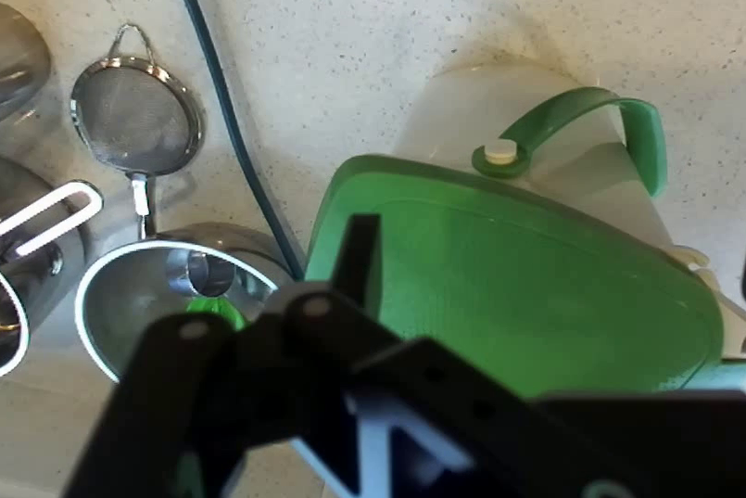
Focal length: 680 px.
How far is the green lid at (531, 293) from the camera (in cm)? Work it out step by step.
True span: about 16.7 cm
Edge pixels: (325, 195), (695, 372)
Span in pixels = sqrt((695 - 325)^2 + (372 - 195)^2) = 410 px
Distance from the camera = focal length * true span / span in pixels = 680 * 16.7 / 410 = 27.7 cm
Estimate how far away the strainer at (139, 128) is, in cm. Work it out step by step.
True span: about 9.1 cm
Edge pixels: (94, 155), (192, 98)
Span in pixels = sqrt((192 - 94)^2 + (155 - 98)^2) = 113 px
Distance from the camera = focal length * true span / span in pixels = 680 * 9.1 / 113 = 54.8 cm
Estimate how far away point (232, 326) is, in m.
0.113
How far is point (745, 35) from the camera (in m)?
0.462
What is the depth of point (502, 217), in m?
0.263
